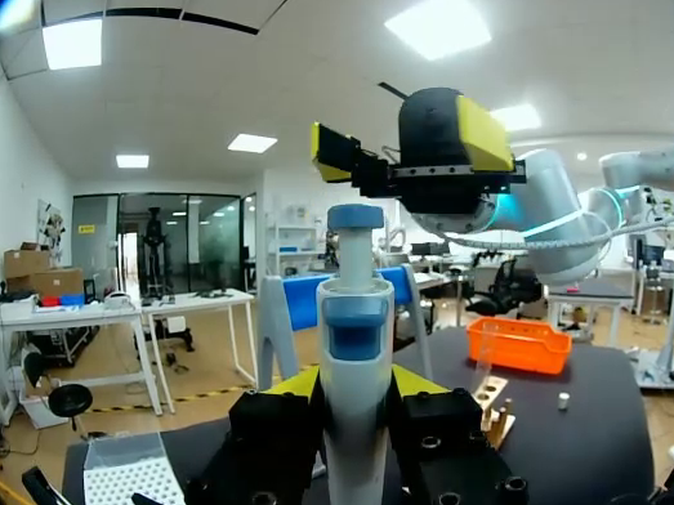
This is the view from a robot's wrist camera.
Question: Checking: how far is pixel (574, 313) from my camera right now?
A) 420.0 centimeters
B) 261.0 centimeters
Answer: B

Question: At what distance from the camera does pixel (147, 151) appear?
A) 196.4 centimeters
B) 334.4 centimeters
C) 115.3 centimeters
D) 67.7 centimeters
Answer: B

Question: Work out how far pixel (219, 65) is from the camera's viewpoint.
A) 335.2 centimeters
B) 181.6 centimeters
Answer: B

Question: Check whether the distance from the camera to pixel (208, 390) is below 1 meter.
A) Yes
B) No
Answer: B

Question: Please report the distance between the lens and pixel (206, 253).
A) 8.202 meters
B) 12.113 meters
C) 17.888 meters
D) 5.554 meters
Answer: D

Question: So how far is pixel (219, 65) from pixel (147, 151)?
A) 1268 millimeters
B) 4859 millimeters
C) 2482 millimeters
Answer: C

